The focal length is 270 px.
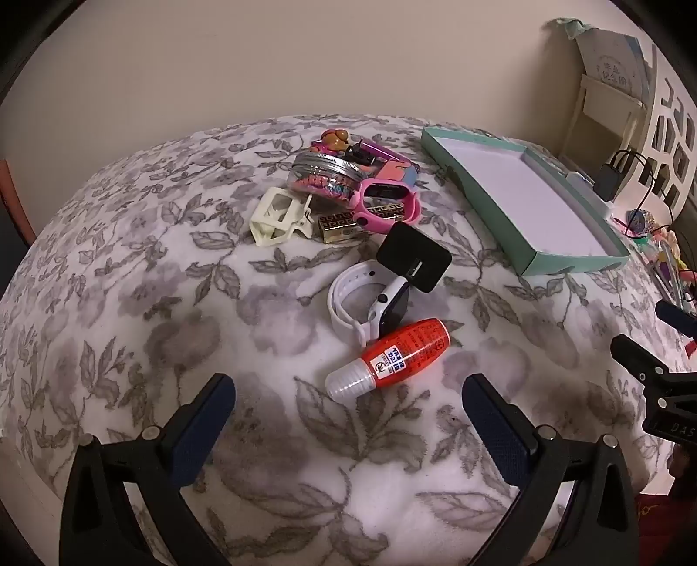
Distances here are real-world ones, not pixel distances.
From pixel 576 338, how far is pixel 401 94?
1.828ft

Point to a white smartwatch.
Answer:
(370, 303)

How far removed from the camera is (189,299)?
185 mm

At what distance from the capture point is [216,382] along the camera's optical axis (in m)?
0.094

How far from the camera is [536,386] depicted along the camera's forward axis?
5.66 inches

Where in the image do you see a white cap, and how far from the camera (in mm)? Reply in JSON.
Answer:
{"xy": [350, 381], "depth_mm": 135}

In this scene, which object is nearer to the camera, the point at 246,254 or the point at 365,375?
the point at 365,375

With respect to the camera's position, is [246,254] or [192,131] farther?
[192,131]

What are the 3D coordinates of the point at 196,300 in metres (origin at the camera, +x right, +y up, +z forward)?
(-0.117, -0.001, 0.184)

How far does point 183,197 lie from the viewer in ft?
0.915

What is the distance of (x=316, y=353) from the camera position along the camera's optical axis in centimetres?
16.2

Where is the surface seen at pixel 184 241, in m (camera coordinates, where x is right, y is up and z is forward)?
(-0.162, 0.058, 0.227)

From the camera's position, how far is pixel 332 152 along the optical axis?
0.298 metres

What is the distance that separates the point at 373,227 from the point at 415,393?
0.120 meters

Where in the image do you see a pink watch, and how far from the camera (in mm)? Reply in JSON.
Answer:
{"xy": [388, 203], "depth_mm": 231}

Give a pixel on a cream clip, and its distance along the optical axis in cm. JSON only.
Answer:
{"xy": [279, 218], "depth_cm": 21.3}

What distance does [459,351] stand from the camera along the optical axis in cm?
16.2

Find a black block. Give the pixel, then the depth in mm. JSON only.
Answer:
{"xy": [414, 257], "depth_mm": 161}

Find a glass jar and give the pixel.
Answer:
(327, 176)

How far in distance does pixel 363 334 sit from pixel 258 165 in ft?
0.965

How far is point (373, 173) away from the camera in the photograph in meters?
0.268

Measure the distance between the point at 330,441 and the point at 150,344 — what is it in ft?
0.485

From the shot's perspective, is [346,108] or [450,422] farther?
[346,108]
